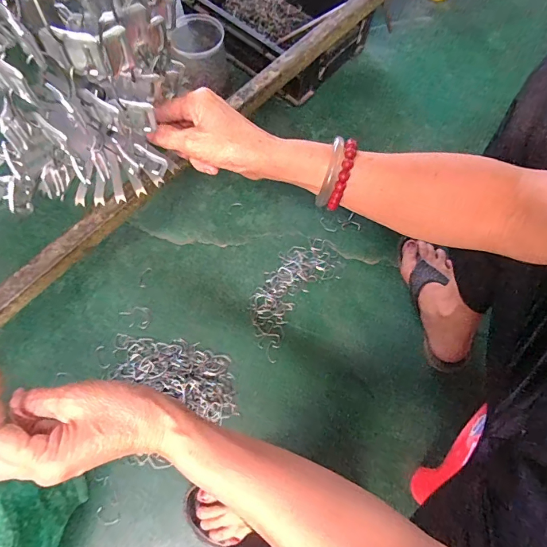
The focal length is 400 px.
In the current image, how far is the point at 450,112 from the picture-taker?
2.778 feet

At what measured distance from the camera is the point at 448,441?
0.572 meters

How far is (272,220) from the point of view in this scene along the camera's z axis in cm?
73.9

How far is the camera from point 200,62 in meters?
0.839

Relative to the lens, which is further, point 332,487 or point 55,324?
point 55,324

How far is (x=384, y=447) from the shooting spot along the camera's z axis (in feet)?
2.008

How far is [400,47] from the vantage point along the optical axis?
89.5cm

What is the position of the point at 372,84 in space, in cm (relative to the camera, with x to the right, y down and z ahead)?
(21.9, -41.9, 85.6)

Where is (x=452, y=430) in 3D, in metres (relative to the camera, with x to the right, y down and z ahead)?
(0.257, 0.224, 0.573)

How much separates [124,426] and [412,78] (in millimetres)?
897

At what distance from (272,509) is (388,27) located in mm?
961

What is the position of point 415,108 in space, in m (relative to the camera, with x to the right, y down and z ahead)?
(0.313, -0.364, 0.851)

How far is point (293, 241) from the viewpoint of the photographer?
728 mm

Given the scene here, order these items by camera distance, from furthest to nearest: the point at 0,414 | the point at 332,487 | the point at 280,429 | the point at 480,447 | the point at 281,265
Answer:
1. the point at 281,265
2. the point at 280,429
3. the point at 480,447
4. the point at 332,487
5. the point at 0,414

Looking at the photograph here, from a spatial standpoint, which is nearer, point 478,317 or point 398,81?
point 478,317

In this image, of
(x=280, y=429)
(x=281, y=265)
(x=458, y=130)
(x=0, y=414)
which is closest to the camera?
(x=0, y=414)

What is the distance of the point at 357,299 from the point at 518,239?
0.395m

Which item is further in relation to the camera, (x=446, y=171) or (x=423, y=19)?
(x=423, y=19)

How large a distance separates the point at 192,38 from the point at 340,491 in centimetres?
90.2

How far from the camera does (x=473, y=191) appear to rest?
12.14 inches

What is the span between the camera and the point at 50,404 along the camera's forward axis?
0.271 m

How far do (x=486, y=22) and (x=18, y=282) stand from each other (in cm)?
118.5

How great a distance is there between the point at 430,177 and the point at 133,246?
22.05 inches
